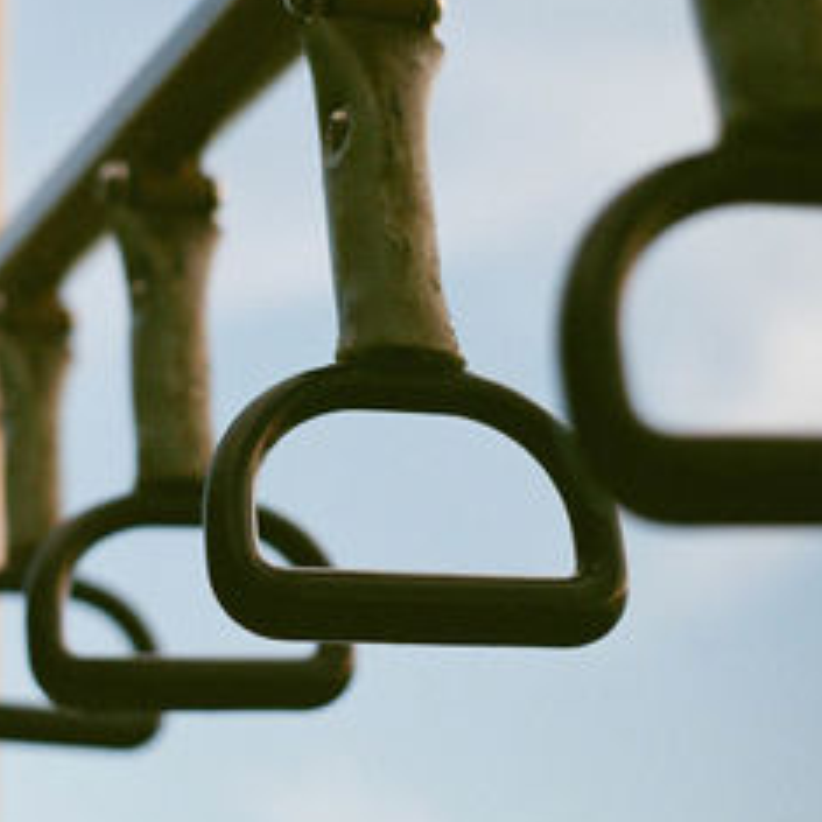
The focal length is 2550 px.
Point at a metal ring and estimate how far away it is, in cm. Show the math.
Location: (411, 592)
Edge pixels: (208, 491), (624, 564)
Apparent size = √((624 - 208)² + (564 - 491)²) = 422 px
Physical size ≈ 16.0 cm
Depth = focal length · physical size / apparent size = 2550 · 16.0 / 422 = 96.7 cm
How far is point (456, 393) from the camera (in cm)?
100.7
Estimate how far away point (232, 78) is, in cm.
130.9
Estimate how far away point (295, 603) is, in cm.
95.1
